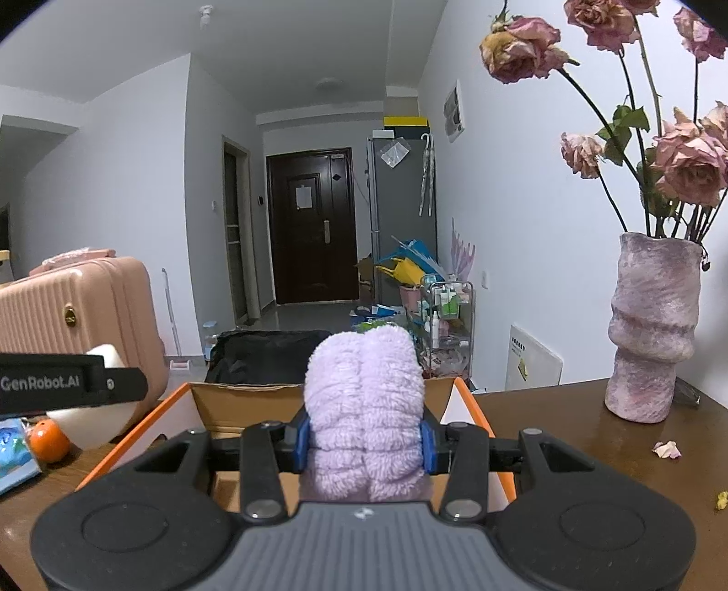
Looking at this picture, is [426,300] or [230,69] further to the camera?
[230,69]

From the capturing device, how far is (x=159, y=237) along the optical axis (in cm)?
237.8

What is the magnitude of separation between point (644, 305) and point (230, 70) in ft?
11.836

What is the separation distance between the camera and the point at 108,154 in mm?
2204

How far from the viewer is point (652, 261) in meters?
0.286

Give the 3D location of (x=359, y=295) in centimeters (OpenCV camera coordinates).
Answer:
(-6.3, 0.6, 468.4)

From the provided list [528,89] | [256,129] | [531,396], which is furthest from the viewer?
[256,129]

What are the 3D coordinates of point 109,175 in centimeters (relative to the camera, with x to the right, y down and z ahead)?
(-222.2, -112.3, 224.3)

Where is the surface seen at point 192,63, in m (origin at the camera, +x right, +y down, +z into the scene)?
(-1.450, -2.050, 2.151)

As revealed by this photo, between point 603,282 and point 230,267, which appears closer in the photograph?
point 603,282

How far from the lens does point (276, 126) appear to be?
421.2 cm

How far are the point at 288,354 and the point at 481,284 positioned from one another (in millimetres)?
1100

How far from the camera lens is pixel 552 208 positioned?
95.1 centimetres

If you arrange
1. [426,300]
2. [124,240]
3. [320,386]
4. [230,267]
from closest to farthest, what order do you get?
[320,386] < [426,300] < [124,240] < [230,267]

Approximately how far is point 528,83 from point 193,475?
1340 mm

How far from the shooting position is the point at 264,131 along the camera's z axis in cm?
424.5

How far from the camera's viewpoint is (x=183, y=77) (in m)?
2.119

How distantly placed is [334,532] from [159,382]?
1.618 feet

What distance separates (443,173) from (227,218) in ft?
7.474

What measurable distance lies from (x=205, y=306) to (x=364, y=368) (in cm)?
292.4

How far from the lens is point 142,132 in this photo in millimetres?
2193

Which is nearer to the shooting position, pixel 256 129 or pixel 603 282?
pixel 603 282

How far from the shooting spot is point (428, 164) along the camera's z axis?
271.9 cm
